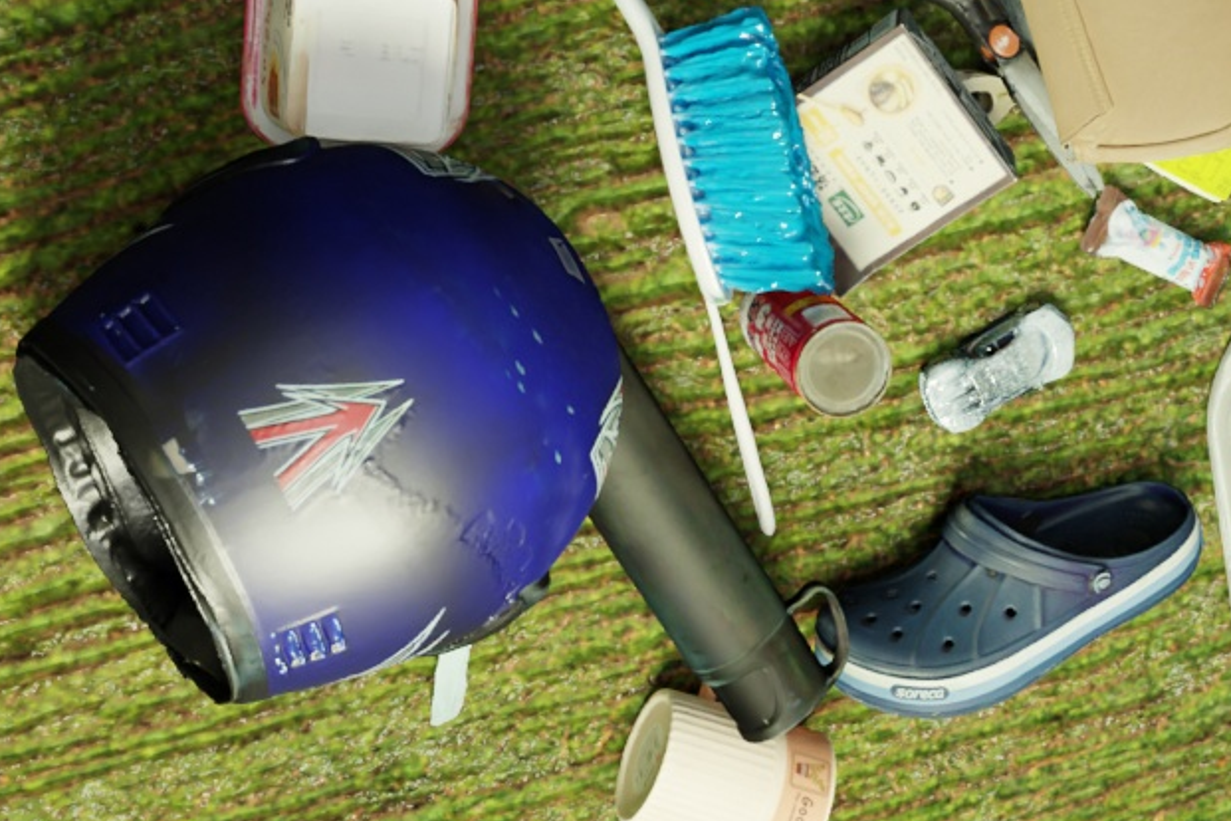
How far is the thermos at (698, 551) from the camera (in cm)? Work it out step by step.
Opposite edges: (620, 382), (822, 699)
Physical size across the line of sight ≈ 21.1 cm
Size in the image = √((822 − 620)² + (699 − 382)²) = 376 px
Focal length ≈ 1820 px
Depth = focal length × physical size / size in the image = 1820 × 21.1 / 376 = 102.1 cm
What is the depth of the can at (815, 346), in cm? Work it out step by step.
Opposite edges: (746, 296), (868, 408)
Physical size across the line of sight ≈ 9.2 cm
Size in the image = √((868 − 746)² + (408 − 296)²) = 166 px
Depth = focal length × physical size / size in the image = 1820 × 9.2 / 166 = 100.9 cm
